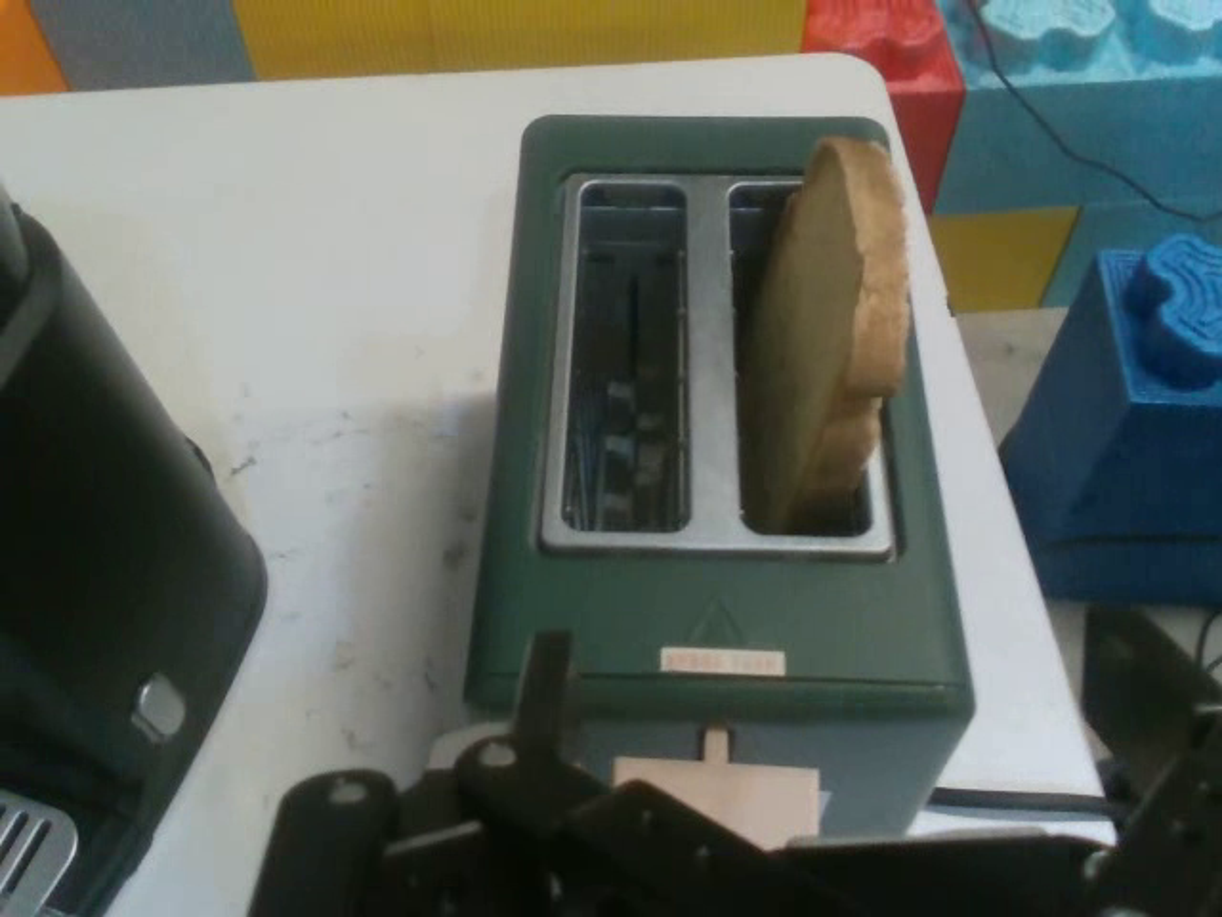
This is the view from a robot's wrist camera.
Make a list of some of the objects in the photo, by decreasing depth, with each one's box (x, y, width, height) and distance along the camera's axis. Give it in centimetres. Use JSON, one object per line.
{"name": "yellow plastic block", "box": [930, 208, 149, 105], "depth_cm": 121.4}
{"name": "light blue plastic block", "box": [1041, 189, 181, 119], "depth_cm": 118.3}
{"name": "light blue plastic block", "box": [936, 0, 286, 214], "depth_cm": 103.7}
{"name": "red plastic block", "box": [802, 0, 162, 212], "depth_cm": 101.4}
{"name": "blue plastic block", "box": [31, 0, 223, 90], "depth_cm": 90.4}
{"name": "blue plastic block", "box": [1001, 235, 221, 369], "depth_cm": 89.1}
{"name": "yellow plastic block", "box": [0, 0, 67, 96], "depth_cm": 86.9}
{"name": "green toaster", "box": [466, 117, 508, 720], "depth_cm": 40.4}
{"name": "black coffee machine", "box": [0, 187, 265, 730], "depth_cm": 37.5}
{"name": "bread slice", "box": [741, 138, 168, 395], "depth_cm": 31.3}

